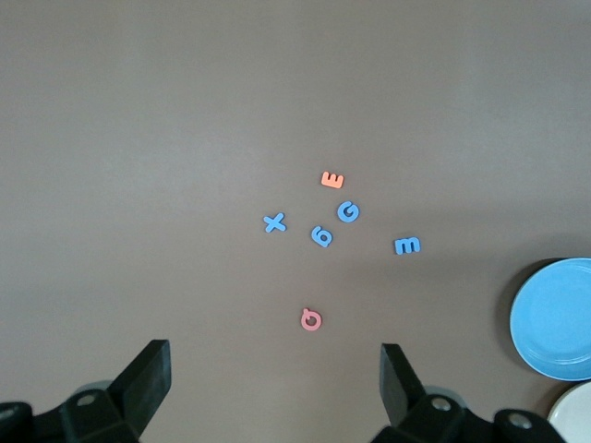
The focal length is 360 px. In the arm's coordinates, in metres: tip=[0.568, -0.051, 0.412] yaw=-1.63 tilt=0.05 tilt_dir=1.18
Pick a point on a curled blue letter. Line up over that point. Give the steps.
Curled blue letter: pixel (320, 235)
Where the gripper would land: (303, 244)
Offset right in the picture ~ 0.027 m
Offset up in the picture ~ 0.015 m
Picture right, in the arm's axes = (cos(yaw), sin(yaw)) = (cos(-1.63), sin(-1.63)) = (-0.059, -0.998)
Picture up, in the arm's axes = (-sin(yaw), cos(yaw)) = (0.998, -0.059)
Move = offset right * picture right + offset up * picture up = 0.027 * (-0.059, -0.998) + 0.015 * (0.998, -0.059) = (0.013, -0.028) m
Target = tip + move = (0.568, -0.051) + (0.013, -0.028) = (0.581, -0.079) m
Distance to move = sqrt(0.013**2 + (-0.028)**2) = 0.031 m
Lined up already (within 0.02 m)? 0.031 >= 0.02, so no
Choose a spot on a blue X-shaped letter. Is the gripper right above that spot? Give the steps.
Blue X-shaped letter: pixel (273, 223)
Where the gripper would land: (303, 244)
Offset right in the picture ~ -0.048 m
Offset up in the picture ~ 0.034 m
Picture right, in the arm's axes = (cos(yaw), sin(yaw)) = (cos(-1.63), sin(-1.63)) = (-0.059, -0.998)
Picture up, in the arm's axes = (-sin(yaw), cos(yaw)) = (0.998, -0.059)
Move = offset right * picture right + offset up * picture up = -0.048 * (-0.059, -0.998) + 0.034 * (0.998, -0.059) = (0.037, 0.046) m
Target = tip + move = (0.568, -0.051) + (0.037, 0.046) = (0.605, -0.005) m
Distance to move = sqrt(0.037**2 + 0.046**2) = 0.059 m
Lined up (within 0.02 m)? 0.059 >= 0.02, so no
